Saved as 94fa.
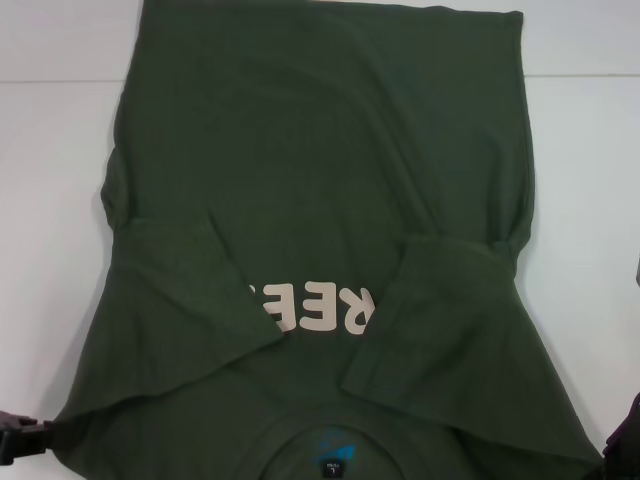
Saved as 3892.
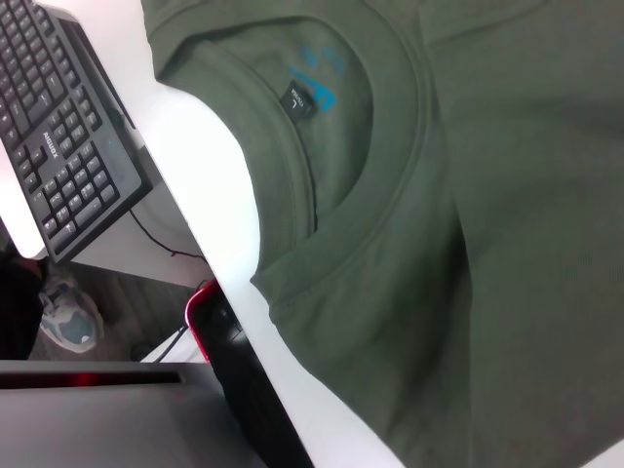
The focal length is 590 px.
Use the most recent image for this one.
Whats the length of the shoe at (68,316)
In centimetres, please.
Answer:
about 14.3 cm
